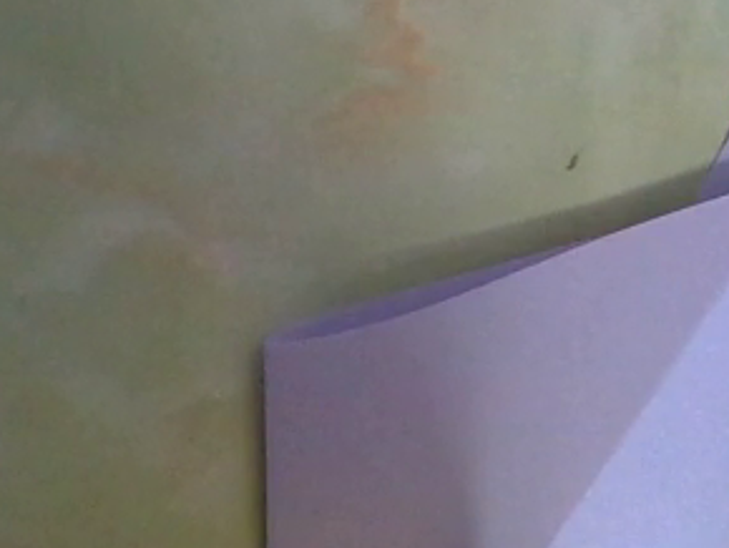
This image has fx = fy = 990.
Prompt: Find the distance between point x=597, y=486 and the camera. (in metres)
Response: 0.110 m

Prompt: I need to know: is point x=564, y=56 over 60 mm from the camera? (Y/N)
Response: Y

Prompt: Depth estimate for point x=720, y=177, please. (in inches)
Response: 4.6 in

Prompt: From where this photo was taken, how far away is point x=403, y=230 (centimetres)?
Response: 8.0 cm

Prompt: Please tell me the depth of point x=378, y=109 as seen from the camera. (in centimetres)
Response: 7.5 cm

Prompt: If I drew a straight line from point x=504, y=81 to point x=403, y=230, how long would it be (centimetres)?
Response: 1.6 cm

